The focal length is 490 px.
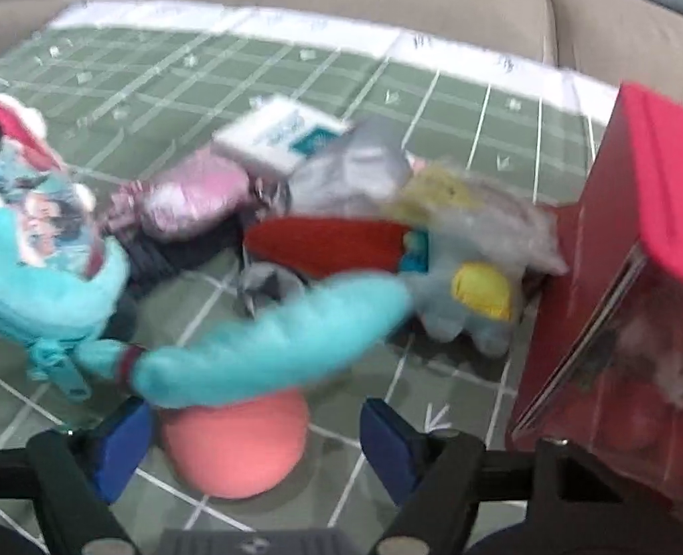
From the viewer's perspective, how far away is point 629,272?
119 mm

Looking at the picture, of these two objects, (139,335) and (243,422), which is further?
(139,335)

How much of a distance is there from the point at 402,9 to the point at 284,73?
23.5 cm

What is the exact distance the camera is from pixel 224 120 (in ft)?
1.116

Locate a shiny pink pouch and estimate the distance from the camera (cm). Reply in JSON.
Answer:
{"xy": [190, 192], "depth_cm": 21.6}

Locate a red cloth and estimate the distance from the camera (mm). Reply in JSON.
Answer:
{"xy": [325, 246], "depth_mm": 224}

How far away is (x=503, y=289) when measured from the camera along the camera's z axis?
0.203 m

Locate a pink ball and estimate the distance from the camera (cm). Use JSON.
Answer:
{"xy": [234, 449], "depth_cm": 15.2}

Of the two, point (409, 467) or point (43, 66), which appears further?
point (43, 66)

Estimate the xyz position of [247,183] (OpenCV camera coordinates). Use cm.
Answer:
(-4.4, -4.6, 23.7)

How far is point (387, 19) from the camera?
0.506 meters

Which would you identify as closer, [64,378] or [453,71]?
[64,378]

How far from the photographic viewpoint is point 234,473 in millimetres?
154

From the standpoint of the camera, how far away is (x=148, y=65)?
405mm

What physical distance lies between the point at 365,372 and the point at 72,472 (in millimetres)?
154

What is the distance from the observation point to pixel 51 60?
0.427m

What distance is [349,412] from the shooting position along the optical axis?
0.200m

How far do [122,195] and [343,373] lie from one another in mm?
142

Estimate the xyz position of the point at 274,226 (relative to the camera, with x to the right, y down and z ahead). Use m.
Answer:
(-0.031, -0.024, 0.234)

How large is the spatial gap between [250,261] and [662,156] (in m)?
0.182
